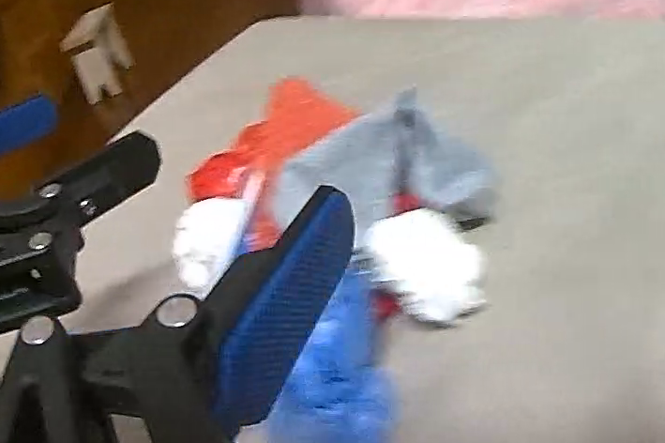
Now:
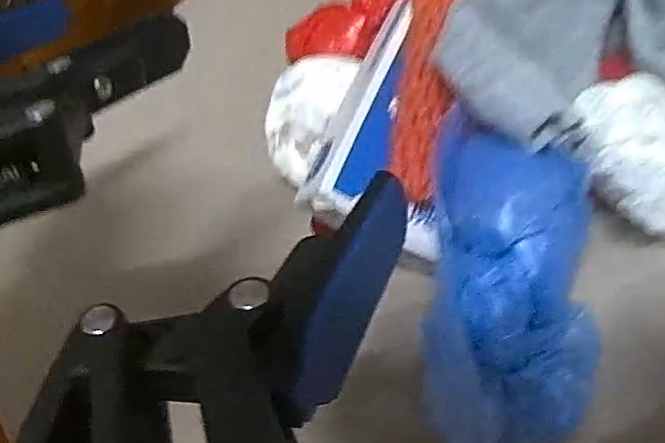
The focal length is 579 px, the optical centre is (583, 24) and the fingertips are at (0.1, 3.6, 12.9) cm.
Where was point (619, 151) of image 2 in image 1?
[398, 265]
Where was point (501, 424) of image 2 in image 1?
out of view
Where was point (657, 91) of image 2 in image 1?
[434, 220]
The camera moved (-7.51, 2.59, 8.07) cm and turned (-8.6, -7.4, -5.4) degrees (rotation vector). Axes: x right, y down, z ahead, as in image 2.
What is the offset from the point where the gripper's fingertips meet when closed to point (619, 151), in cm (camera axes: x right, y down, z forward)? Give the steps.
Same point in image 1: (398, 265)
Lens distortion: too large to triangulate
Depth by eye ≈ 18.5 cm
Right of the camera = (x − centre x) × depth ÷ focal length = (619 − 583) × 18.5 ÷ 579 = 1.2 cm
Down from the camera = (y − centre y) × depth ÷ focal length = (151 − 24) × 18.5 ÷ 579 = 4.1 cm
Offset = (right, down, depth) − fingertips = (1.2, 4.1, 18.5) − (0.1, 3.6, 12.9) = (1.1, 0.5, 5.6) cm
Would the fingertips close on that exact spot? no
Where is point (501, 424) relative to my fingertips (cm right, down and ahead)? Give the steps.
Same point in image 1: out of view, so can't triangulate
Depth by eye ≈ 12.4 cm
Right of the camera ≈ -2.2 cm
Down from the camera ≈ 10.5 cm
Offset = (right, down, depth) − fingertips = (-2.2, 10.5, 12.4) − (0.1, 3.6, 12.9) = (-2.3, 6.9, -0.5) cm
Would the fingertips close on that exact spot? no
